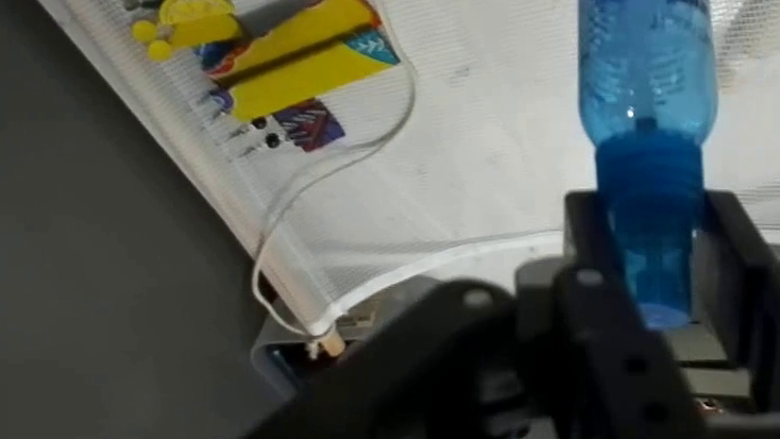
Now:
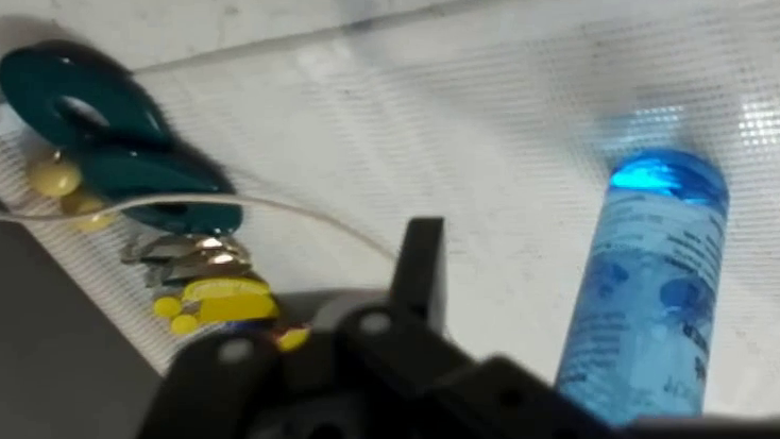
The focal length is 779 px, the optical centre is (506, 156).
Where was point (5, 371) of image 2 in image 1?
out of view
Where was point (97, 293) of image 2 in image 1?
[80, 18]
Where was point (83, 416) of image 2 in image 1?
[56, 177]
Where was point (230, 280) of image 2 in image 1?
out of view
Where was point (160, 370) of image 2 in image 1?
[136, 99]
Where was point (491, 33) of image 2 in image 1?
out of view
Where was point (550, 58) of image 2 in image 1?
out of view
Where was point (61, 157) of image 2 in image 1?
out of view
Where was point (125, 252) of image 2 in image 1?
out of view
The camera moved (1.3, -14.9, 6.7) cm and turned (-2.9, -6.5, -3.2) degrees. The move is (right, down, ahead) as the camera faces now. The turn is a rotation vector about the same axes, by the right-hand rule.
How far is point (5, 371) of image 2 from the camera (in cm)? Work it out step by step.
Match in image 1: out of view, so can't triangulate
Depth by eye ≈ 35.0 cm
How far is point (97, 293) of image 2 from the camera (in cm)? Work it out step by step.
Match in image 1: (80, 18)
Lens distortion: small
Without the rotation = (80, 18) rotated by (2.9, 6.5, 3.2) degrees = (194, -35)
Disparity in y = -35 - 293 = -328 px
Pixels from centre = -35 - 156 = -191 px
Depth = (focal length × move down - pixels from centre × move ahead) / disparity = (779 × (-14.9) - (-191) × 6.7) / (-328) = (-11607.1 - (-1279.7)) / (-328) = -10327.4 / (-328) = 31.5 cm
